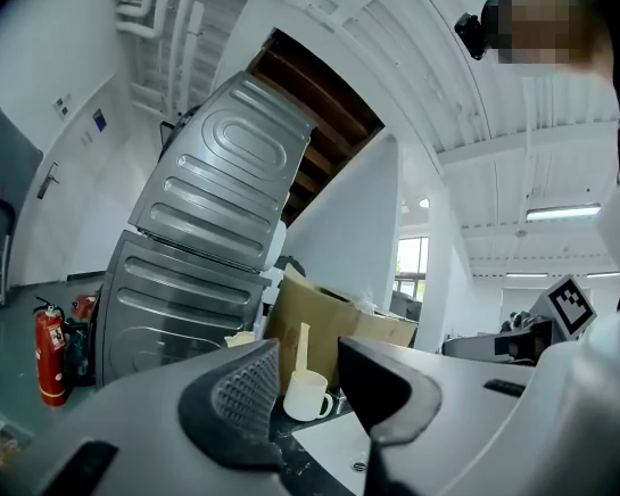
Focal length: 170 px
1. What's the range from the camera to the spot at (244, 212)?
About 0.58 m.
2. Depth-wise, which is further back, the spot at (300, 362) or the spot at (449, 236)?
The spot at (449, 236).
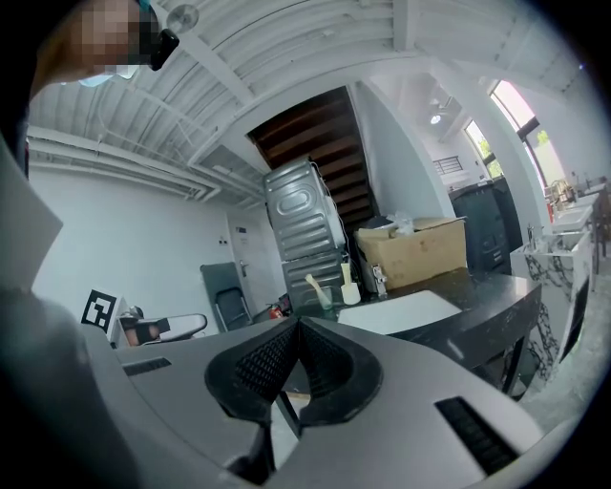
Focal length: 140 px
3. What's the range from the camera to the spot at (277, 225)?
About 1.20 m.
4. Depth-wise, which is further back, the spot at (213, 213) or the spot at (414, 156)?
The spot at (213, 213).
